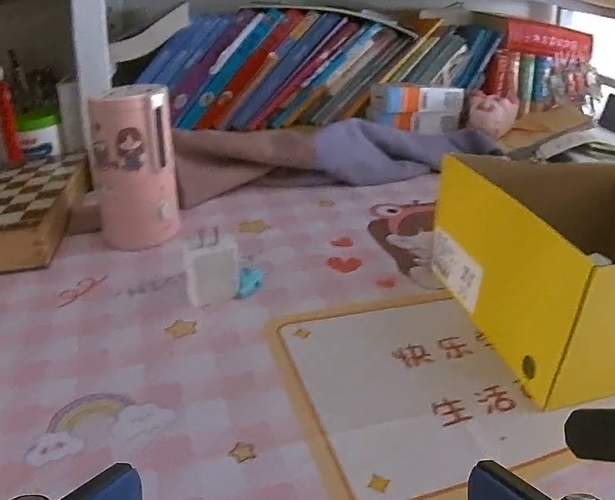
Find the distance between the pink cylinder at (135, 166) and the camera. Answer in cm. 51.7
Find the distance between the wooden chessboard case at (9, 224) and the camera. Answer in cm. 50.8
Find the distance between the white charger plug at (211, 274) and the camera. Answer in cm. 45.4
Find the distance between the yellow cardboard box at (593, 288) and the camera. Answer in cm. 29.9
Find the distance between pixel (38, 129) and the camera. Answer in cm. 72.6
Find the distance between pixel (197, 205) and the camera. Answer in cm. 66.6
